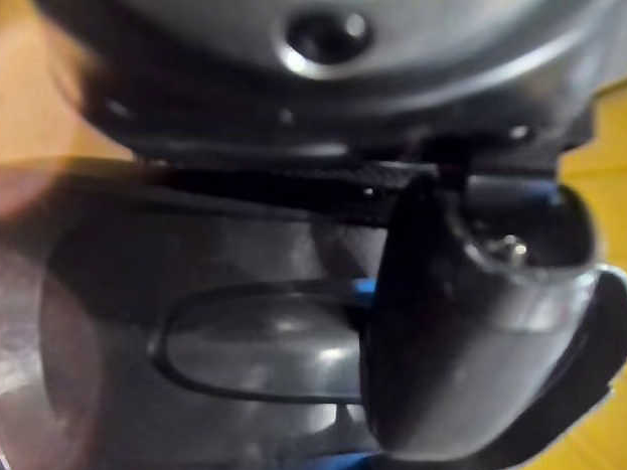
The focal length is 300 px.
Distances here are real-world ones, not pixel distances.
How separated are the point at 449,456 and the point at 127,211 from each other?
0.111 meters

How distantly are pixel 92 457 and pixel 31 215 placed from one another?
8.6 centimetres

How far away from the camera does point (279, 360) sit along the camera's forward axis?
101 mm

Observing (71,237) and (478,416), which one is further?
(71,237)

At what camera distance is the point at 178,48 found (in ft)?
0.152

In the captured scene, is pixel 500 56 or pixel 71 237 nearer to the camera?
pixel 500 56

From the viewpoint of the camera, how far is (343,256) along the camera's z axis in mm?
95

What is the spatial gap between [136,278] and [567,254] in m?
0.106

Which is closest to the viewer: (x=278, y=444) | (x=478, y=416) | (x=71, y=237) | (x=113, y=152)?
(x=478, y=416)

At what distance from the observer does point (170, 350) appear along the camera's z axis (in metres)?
0.098

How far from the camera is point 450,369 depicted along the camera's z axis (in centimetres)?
5.8

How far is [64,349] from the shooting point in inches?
3.76

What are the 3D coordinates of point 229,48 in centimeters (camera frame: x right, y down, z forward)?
(-1.2, -2.7, 4.6)

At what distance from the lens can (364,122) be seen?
4.9 centimetres

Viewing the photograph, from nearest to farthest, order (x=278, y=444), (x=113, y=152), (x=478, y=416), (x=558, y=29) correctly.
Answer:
(x=558, y=29) < (x=478, y=416) < (x=278, y=444) < (x=113, y=152)

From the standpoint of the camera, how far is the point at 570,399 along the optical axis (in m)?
0.141

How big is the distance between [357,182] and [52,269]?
0.091 m

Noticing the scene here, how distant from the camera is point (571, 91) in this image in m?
0.046

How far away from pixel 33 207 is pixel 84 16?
0.065 metres

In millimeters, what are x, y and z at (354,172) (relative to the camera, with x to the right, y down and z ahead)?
(11, -16, 78)

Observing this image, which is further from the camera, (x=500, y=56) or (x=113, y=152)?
(x=113, y=152)

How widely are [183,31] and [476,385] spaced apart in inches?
3.13

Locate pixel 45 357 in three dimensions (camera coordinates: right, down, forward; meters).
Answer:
(-0.083, 0.038, 0.095)
